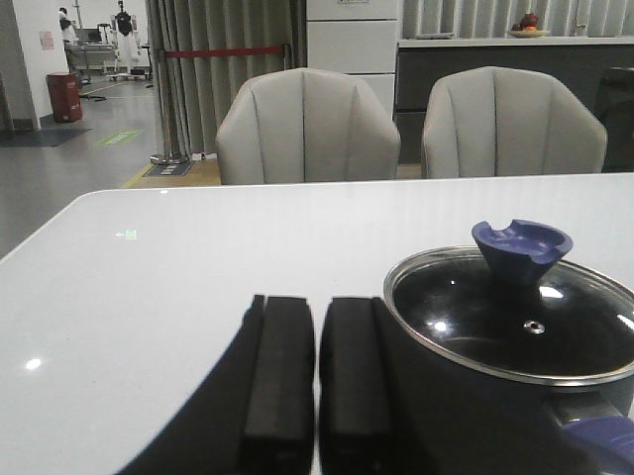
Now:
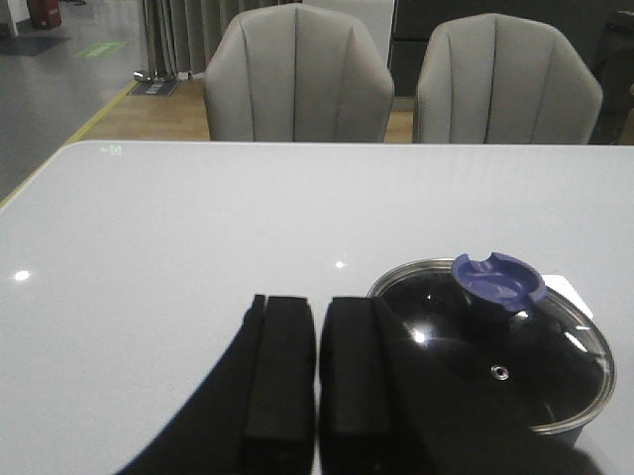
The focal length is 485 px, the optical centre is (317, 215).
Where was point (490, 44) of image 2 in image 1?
[490, 94]
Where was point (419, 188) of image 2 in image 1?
[432, 214]
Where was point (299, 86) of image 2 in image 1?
[308, 143]
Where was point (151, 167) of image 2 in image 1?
[164, 207]
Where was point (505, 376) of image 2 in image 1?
[540, 330]
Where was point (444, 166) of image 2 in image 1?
[455, 196]
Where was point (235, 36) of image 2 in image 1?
[245, 98]
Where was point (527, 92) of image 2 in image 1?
[531, 137]
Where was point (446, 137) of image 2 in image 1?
hidden
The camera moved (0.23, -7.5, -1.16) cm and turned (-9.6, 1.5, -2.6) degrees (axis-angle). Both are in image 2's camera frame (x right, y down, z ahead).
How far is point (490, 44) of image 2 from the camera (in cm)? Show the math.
In image 1: (490, 94)
Lens distortion: small
Corrected for the turn = (490, 94) rotated by (9.6, -1.5, 2.6) degrees = (493, 13)
Parallax in y = 13 - 44 = -31 px
Pixels from centre = 13 - 215 = -202 px
Depth = (focal length * move down - pixels from centre * move ahead) / parallax = (485 * (-7.5) - (-202) * (-1.16)) / (-31) = (-3637.5 - 234.32) / (-31) = -3871.82 / (-31) = 124.9 cm
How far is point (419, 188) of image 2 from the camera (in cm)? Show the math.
In image 1: (432, 214)
Lens distortion: small
Corrected for the turn = (432, 214) rotated by (9.6, -1.5, 2.6) degrees = (422, 137)
Parallax in y = 137 - 188 = -51 px
Pixels from centre = 137 - 215 = -78 px
Depth = (focal length * move down - pixels from centre * move ahead) / parallax = (485 * (-7.5) - (-78) * (-1.16)) / (-51) = (-3637.5 - 90.48) / (-51) = -3727.98 / (-51) = 73.1 cm
